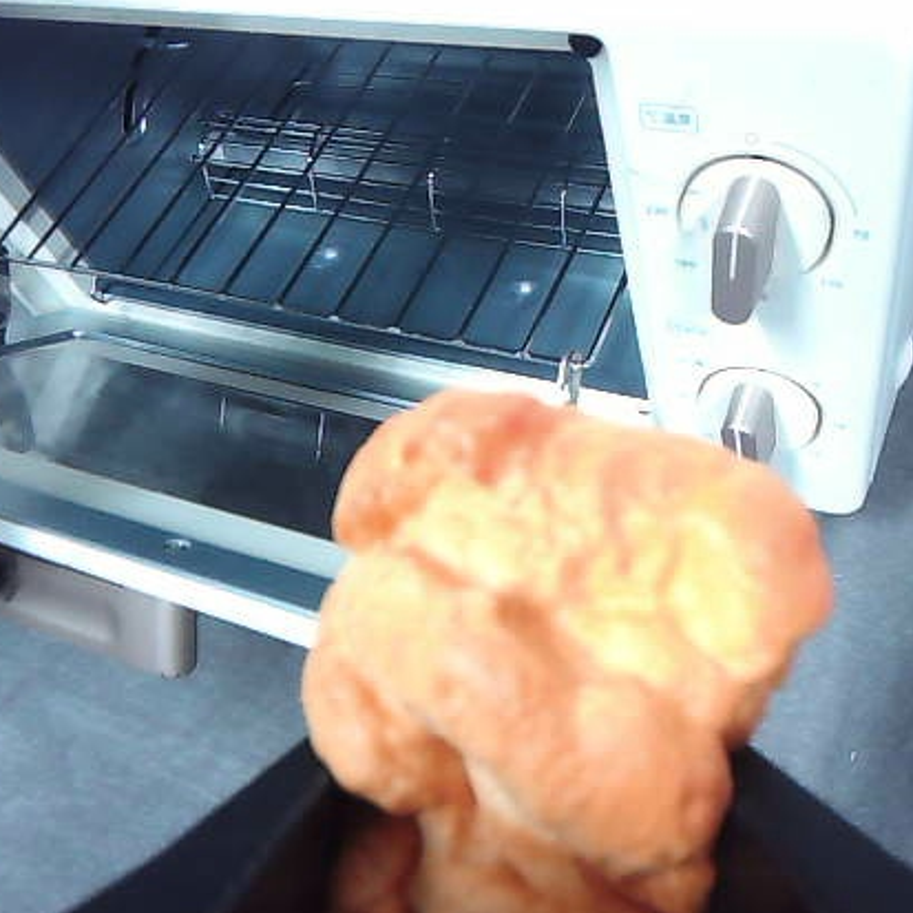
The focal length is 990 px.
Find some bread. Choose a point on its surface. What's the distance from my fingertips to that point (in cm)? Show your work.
Where the fingertips would meet: at (523, 740), depth ≈ 12.3 cm
Bread: at (564, 639), depth ≈ 9.5 cm
Forward = object depth − fingertip depth = 9.5 − 12.3 = -2.8 cm
Right of the fingertips ≈ 0.4 cm
Down from the fingertips ≈ -1.6 cm
Total distance = √(forward² + right² + down²) = √((-2.8)² + 0.4² + (-1.6)²) = 3.2 cm
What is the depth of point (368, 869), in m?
0.103
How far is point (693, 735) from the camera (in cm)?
9.4
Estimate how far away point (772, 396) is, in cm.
28.6
